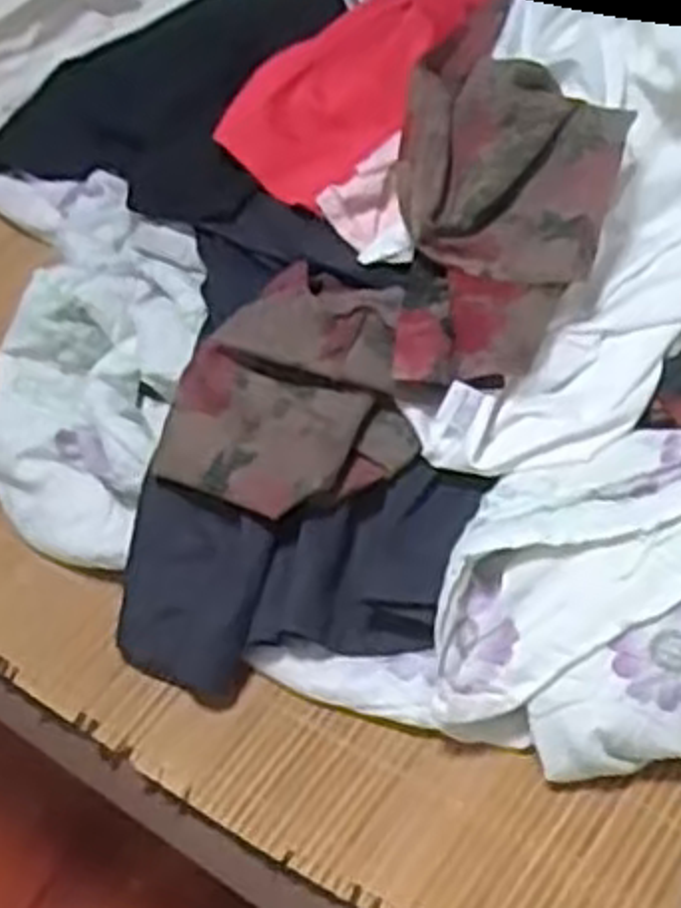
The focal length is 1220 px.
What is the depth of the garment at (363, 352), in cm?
73.2
